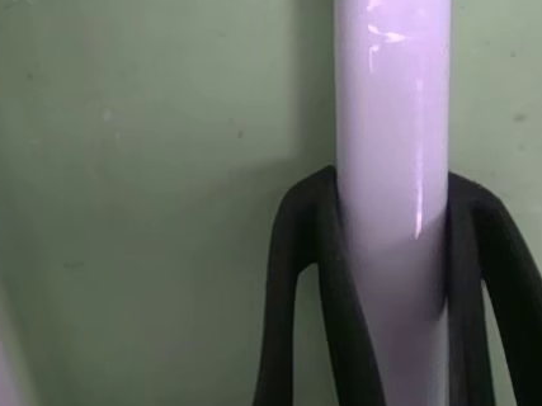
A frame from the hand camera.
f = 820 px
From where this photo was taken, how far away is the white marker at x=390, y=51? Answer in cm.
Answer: roughly 10.6 cm
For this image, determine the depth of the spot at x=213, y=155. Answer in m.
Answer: roughly 0.126 m
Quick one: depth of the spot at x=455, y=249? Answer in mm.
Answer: roughly 103 mm
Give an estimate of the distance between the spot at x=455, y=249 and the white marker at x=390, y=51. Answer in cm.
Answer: roughly 2.7 cm
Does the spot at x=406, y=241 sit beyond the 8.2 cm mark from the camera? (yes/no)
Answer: yes
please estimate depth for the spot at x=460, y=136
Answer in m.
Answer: roughly 0.123 m
